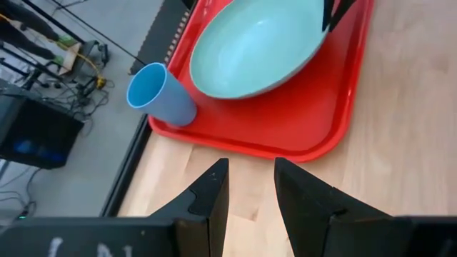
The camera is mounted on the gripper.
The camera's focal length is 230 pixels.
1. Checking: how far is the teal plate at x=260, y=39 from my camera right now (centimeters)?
41.3
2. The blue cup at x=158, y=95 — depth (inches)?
12.6
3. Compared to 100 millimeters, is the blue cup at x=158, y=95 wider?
no
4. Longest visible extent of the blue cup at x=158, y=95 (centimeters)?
11.4
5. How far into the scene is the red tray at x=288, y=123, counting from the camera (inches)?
12.9
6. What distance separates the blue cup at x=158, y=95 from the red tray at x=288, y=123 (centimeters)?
18.6
